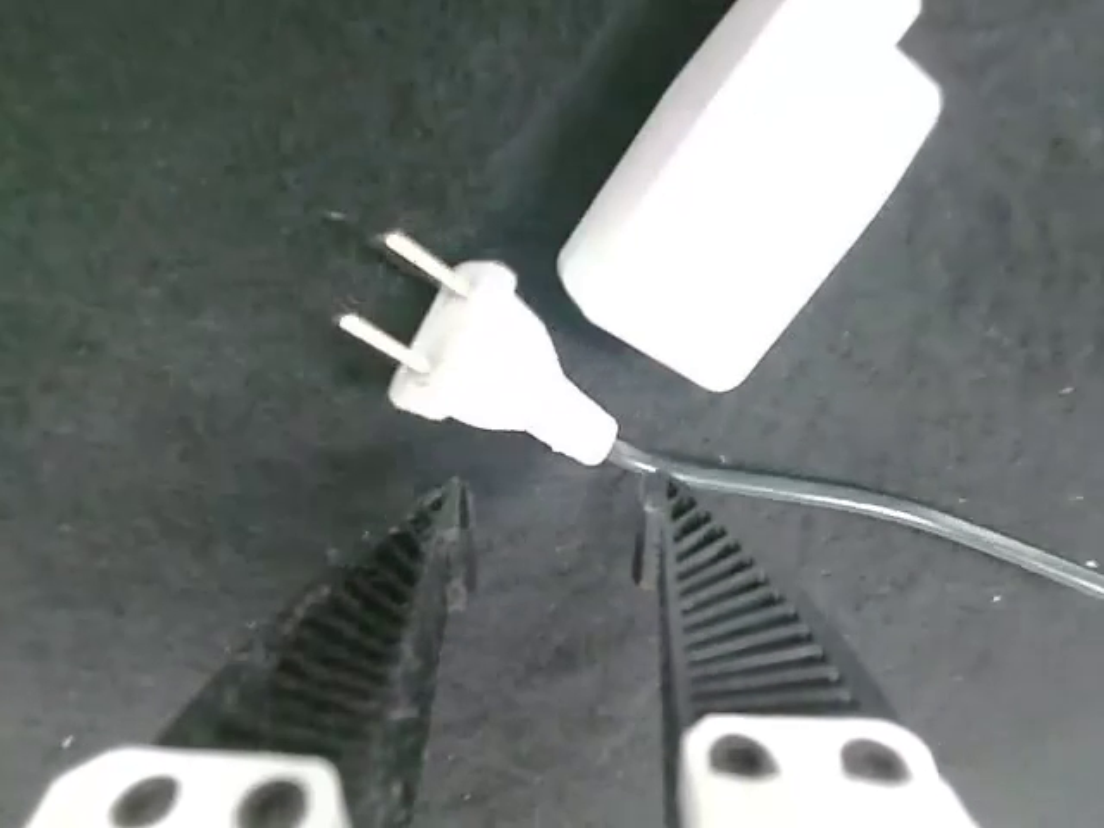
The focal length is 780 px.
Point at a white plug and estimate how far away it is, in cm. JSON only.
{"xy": [480, 363], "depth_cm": 11.1}
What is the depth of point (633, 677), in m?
0.172
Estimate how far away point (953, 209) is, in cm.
13.0
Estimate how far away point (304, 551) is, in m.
0.138
